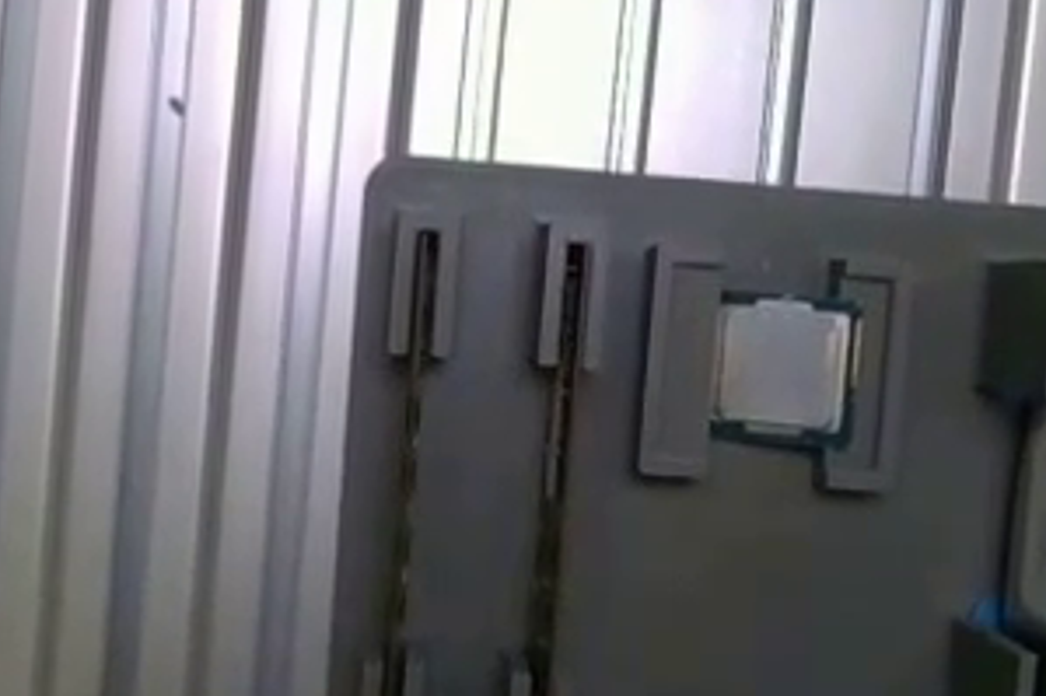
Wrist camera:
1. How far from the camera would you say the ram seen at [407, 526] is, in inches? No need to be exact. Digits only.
14
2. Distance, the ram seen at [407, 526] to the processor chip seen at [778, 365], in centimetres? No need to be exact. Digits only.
10
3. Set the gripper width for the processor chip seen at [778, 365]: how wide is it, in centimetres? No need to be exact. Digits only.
3
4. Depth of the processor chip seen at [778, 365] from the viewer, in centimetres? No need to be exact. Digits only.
34
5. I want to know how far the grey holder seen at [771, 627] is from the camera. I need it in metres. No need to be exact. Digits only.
0.36
